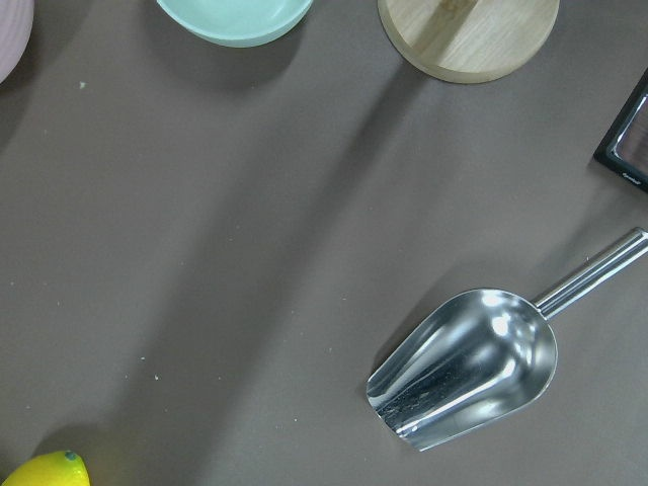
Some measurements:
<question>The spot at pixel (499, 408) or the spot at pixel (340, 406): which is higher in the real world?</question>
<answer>It's the spot at pixel (499, 408).</answer>
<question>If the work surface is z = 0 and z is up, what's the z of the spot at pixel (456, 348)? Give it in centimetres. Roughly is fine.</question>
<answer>It's 2 cm up.</answer>
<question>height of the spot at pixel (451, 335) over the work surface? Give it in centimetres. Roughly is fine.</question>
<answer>It's 2 cm up.</answer>
